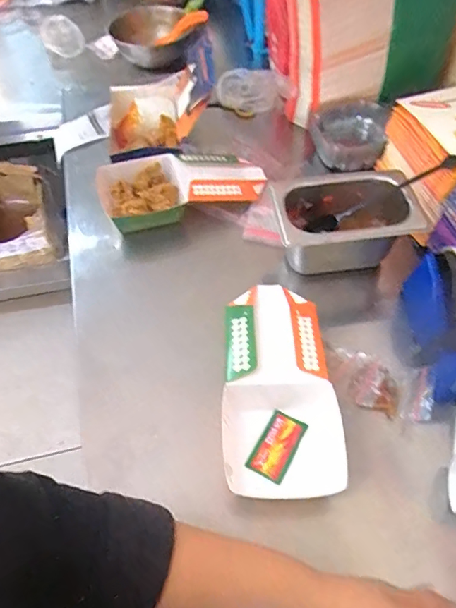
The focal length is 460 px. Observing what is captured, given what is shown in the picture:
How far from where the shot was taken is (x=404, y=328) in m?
0.590

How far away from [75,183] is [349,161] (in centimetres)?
43.0

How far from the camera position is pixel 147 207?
656 millimetres

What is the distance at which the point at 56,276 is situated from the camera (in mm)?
1552

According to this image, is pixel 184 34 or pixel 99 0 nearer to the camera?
pixel 184 34

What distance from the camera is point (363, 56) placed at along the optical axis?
2.319 ft

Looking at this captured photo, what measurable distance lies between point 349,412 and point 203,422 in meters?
0.163

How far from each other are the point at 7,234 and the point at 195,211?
3.282 ft

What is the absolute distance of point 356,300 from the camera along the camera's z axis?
0.675 metres

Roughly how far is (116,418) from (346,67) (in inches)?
24.21

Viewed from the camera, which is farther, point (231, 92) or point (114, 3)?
point (114, 3)

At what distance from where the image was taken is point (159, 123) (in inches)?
29.69

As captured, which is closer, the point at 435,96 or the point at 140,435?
the point at 140,435

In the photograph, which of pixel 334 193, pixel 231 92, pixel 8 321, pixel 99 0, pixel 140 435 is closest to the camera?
pixel 140 435

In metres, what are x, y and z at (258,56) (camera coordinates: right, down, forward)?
(0.064, -0.530, 0.993)

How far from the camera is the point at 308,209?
61.7 cm

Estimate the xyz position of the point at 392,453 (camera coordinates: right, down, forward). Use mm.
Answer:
(180, 164, 509)

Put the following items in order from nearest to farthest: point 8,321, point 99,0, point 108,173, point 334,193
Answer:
point 334,193 → point 108,173 → point 99,0 → point 8,321

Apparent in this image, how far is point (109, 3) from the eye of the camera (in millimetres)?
1301

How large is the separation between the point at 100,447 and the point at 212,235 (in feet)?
1.120

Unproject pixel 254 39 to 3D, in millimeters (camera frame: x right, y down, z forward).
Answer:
(56, -563, 985)

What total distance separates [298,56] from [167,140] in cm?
24.3

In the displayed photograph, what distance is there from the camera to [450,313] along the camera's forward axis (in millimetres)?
518
